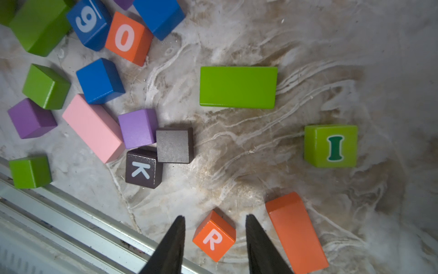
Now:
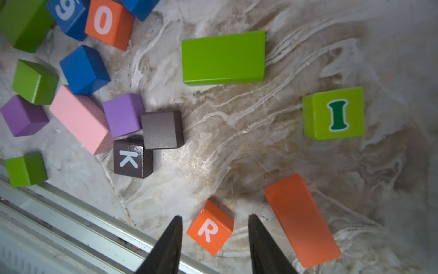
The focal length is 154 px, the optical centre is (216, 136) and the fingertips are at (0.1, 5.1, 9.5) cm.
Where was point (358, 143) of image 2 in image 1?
[349, 169]
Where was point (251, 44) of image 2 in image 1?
[265, 79]
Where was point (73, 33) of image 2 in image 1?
[92, 45]
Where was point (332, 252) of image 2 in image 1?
[321, 261]
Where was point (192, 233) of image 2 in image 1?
[197, 241]
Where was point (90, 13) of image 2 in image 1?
[112, 30]
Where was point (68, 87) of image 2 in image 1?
[83, 96]
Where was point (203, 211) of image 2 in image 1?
[209, 221]
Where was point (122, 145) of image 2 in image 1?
[135, 156]
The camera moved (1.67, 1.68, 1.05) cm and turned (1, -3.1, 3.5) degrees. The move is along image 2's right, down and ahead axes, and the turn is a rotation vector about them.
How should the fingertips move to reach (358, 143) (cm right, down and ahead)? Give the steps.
In image 1: (349, 169)
Lens distortion: small
Corrected for the turn = (349, 169) rotated by (-1, 3.1, -3.5) degrees = (367, 165)
Shift in y = 165 − 143 = 22 px
Pixels from centre = 165 − 136 = 29 px
Depth = (focal length × move down − pixels from centre × move ahead) ÷ shift = (154 × 1.68 − 29 × 1.05) ÷ 22 = (258.72 − 30.45) ÷ 22 = 228.27 ÷ 22 = 10.4 cm
Right of the camera = (x − centre x) × depth ÷ focal length = (358 − 216) × 10.4 ÷ 154 = 9.6 cm
Down from the camera = (y − centre y) × depth ÷ focal length = (143 − 136) × 10.4 ÷ 154 = 0.5 cm
From the fingertips = (right, down, depth) − fingertips = (9.6, 0.5, 10.4) − (0.1, 5.1, 9.5) = (9.5, -4.6, 0.9) cm
Would closing now pinch that exact spot? no
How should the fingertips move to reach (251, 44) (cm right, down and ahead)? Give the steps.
In image 1: (265, 79)
Lens distortion: small
Corrected for the turn = (265, 79) rotated by (-1, 3.1, -3.5) degrees = (270, 78)
Shift in y = 78 − 44 = 34 px
Pixels from centre = 78 − 136 = -58 px
Depth = (focal length × move down − pixels from centre × move ahead) ÷ shift = (154 × 1.68 − (-58) × 1.05) ÷ 34 = (258.72 − (-60.9)) ÷ 34 = 319.62 ÷ 34 = 9.4 cm
Right of the camera ≈ 2.2 cm
Down from the camera ≈ -5.2 cm
From the fingertips = (right, down, depth) − fingertips = (2.2, -5.2, 9.4) − (0.1, 5.1, 9.5) = (2.1, -10.3, -0.1) cm
Would closing now pinch that exact spot? no
